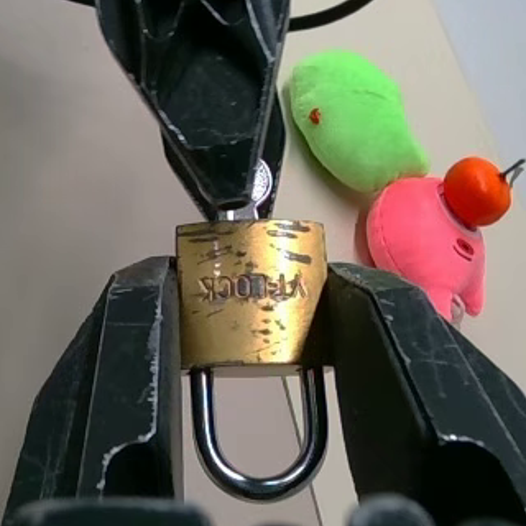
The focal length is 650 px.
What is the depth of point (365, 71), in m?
0.411
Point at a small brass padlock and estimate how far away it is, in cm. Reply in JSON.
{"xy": [252, 275], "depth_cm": 9.9}
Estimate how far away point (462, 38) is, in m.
0.659
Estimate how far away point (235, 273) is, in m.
0.099
